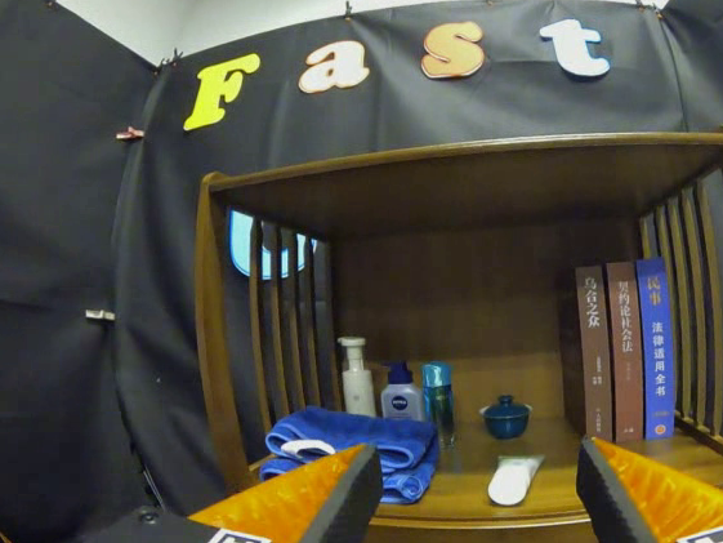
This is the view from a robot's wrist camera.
Question: I want the one farther from the camera, the small dark blue lidded cup seen at 505,417 or the slatted wooden hutch seen at 472,167.
A. the slatted wooden hutch B. the small dark blue lidded cup
Answer: B

Question: delta depth the spot at pixel 190,252 vs the folded blue towel seen at 346,435?
A. 312 centimeters B. 81 centimeters C. 42 centimeters D. 159 centimeters
Answer: B

Question: How far does the white tube seen at 513,480 lie from the point of view of this shot?
A. 68 centimeters B. 35 centimeters
Answer: B

Question: Answer this for the image: the spot at pixel 375,370 closer to the camera than the spot at pixel 672,41?
A. Yes B. No
Answer: A

Question: Camera-to-spot at pixel 504,14 range?
A. 109 centimeters B. 156 centimeters
Answer: A

Question: Depth check: is the spot at pixel 632,29 in front of the spot at pixel 500,363 from the camera's point of view?
A. No B. Yes
Answer: A

